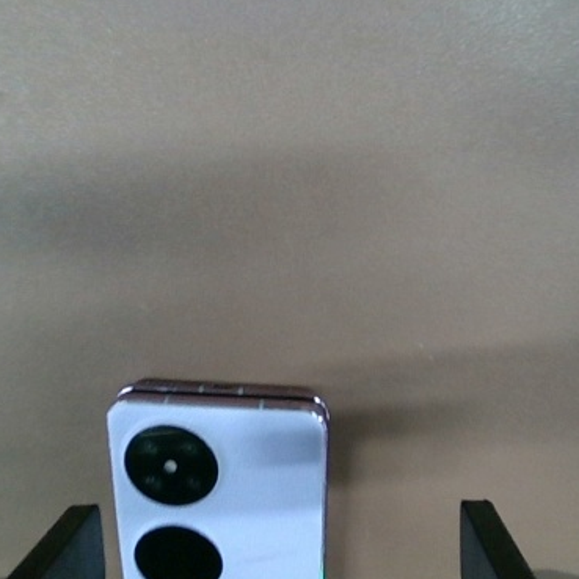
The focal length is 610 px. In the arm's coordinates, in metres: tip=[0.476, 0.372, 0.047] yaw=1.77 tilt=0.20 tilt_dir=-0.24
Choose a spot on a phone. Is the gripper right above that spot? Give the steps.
Phone: at (218, 463)
Going straight down, the gripper lands at: (296, 449)
Gap right in the picture ≈ -0.026 m
Gap up in the picture ≈ -0.007 m
Picture right, in the arm's axes = (cos(yaw), sin(yaw)) = (cos(1.77), sin(1.77)) = (-0.198, 0.980)
Picture up, in the arm's axes = (-sin(yaw), cos(yaw)) = (-0.980, -0.198)
Move = gap right · picture right + gap up · picture up = -0.026 · (-0.198, 0.980) + (-0.007) · (-0.980, -0.198) = (0.012, -0.024) m
Goal = tip + move = (0.476, 0.372) + (0.012, -0.024) = (0.488, 0.348) m
Distance to move = √(0.012² + (-0.024)²) = 0.027 m
Lined up (within 0.02 m)? 0.027 ≥ 0.02, so no
